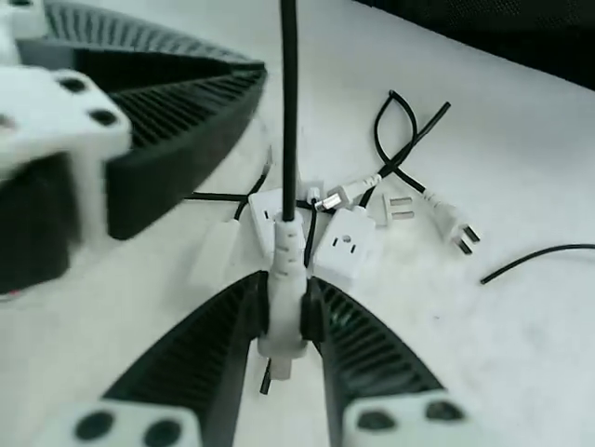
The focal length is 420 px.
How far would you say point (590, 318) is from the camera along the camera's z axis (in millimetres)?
261

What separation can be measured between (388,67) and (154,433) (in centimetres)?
40.7

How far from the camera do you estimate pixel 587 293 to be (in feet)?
0.887

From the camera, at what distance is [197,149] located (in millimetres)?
99

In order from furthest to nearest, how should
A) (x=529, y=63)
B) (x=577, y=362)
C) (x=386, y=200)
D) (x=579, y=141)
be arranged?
(x=529, y=63) → (x=579, y=141) → (x=386, y=200) → (x=577, y=362)

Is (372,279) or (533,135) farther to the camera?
(533,135)

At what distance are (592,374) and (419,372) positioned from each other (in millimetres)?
221

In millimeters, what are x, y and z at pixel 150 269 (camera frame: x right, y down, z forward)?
(-96, 35, 287)

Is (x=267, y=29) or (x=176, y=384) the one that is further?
(x=267, y=29)

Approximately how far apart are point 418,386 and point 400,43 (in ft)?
1.394

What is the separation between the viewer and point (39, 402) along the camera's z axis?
23.6 cm

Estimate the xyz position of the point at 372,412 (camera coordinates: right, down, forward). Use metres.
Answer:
(0.014, 0.034, 0.075)

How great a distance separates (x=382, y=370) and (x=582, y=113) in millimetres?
390

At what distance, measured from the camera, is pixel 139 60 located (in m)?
0.115

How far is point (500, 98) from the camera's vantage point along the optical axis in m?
0.385

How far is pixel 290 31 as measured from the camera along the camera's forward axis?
10.1cm

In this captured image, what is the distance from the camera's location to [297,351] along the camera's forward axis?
0.132 metres

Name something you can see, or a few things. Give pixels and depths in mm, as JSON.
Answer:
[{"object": "loose plug", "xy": [454, 226], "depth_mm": 289}, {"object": "white plug", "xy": [284, 317], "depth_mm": 125}]
